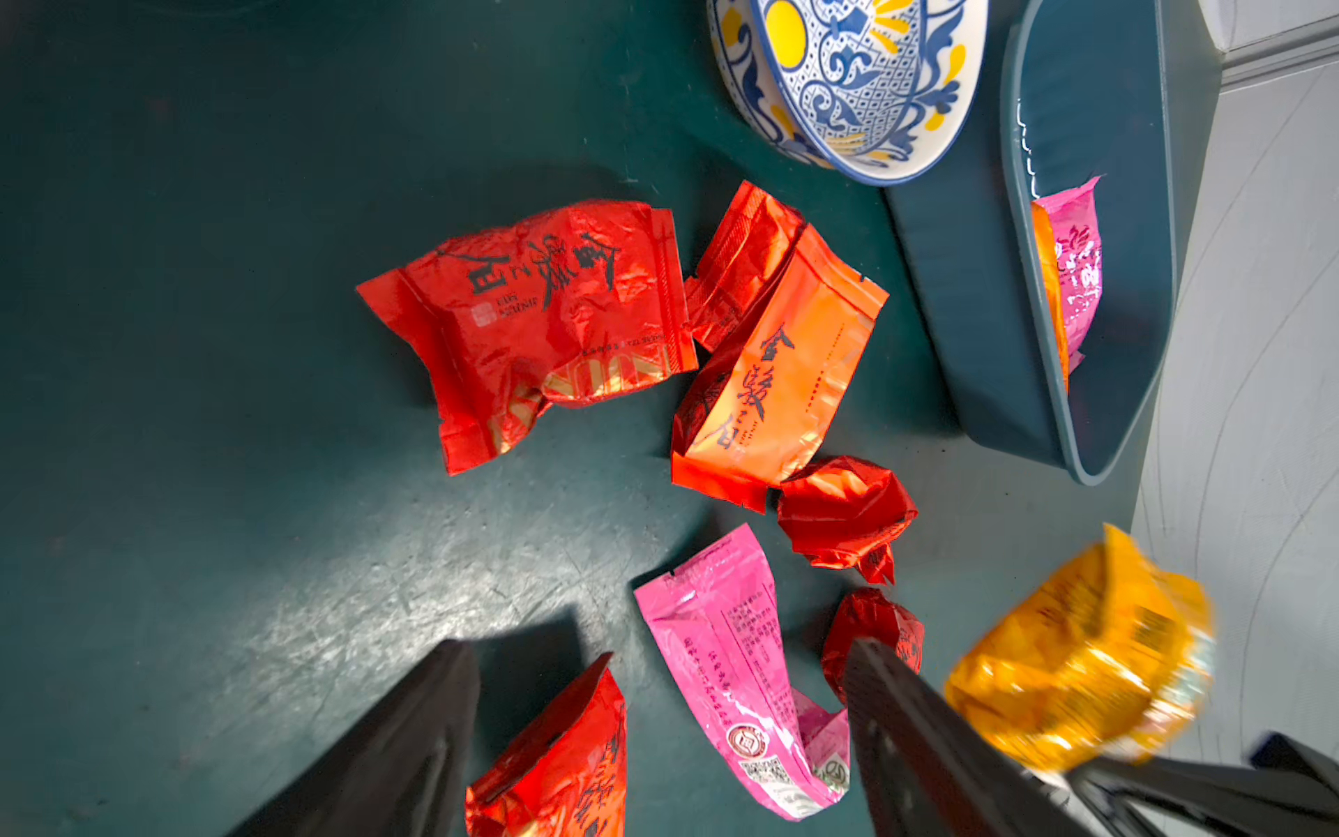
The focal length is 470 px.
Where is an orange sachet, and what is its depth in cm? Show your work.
Pixel: (755, 413)
Edges: (700, 491), (858, 272)
Apparent size = sqrt((858 - 700)^2 + (491 - 272)^2) = 270 px
Real size ≈ 9.9 cm
Depth = focal length * real size / apparent size = 470 * 9.9 / 270 = 17.2 cm
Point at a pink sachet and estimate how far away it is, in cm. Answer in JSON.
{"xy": [1071, 207], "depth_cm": 26.7}
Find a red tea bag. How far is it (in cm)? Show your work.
Pixel: (541, 315)
Edges: (428, 368), (678, 257)
Apparent size = sqrt((678 - 428)^2 + (368 - 257)^2) = 274 px
Real size ≈ 8.2 cm
Depth = focal length * real size / apparent size = 470 * 8.2 / 274 = 14.1 cm
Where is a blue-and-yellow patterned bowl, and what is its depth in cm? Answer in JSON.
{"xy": [848, 77], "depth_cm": 19.2}
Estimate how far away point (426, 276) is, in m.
0.116
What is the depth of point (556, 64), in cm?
14.7
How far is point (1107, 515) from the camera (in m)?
0.480
